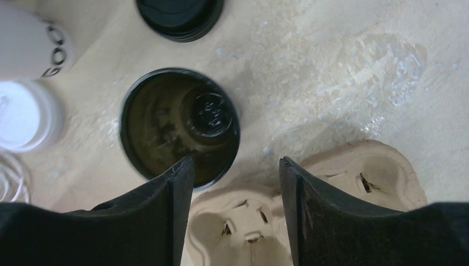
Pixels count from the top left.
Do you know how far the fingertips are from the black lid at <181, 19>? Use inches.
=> Estimated at 5.9 in.
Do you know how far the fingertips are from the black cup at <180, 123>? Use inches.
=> Estimated at 4.4 in.
